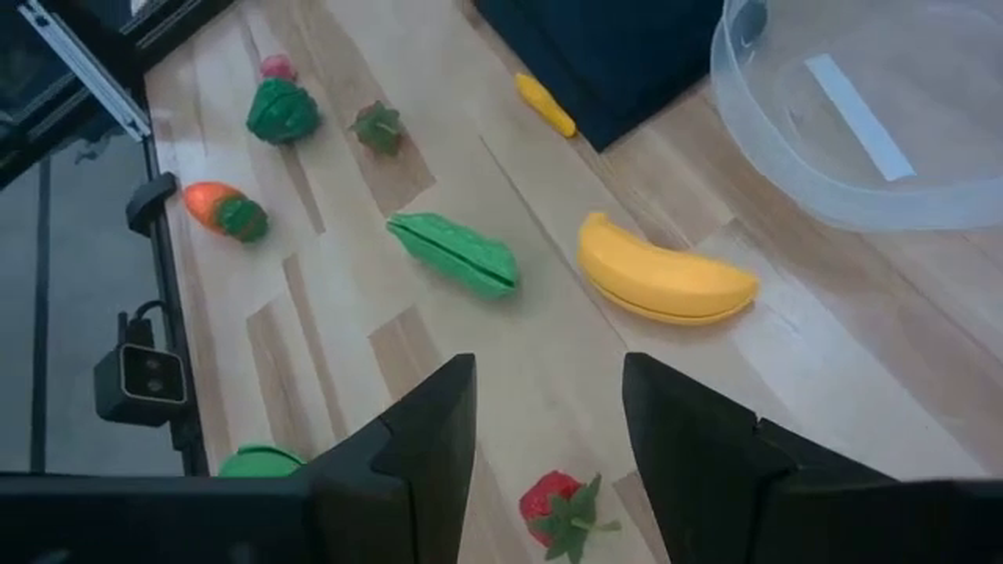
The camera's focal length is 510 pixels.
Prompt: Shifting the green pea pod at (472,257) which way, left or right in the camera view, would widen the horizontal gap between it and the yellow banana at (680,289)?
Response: Left.

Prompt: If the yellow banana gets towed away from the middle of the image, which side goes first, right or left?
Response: Right.

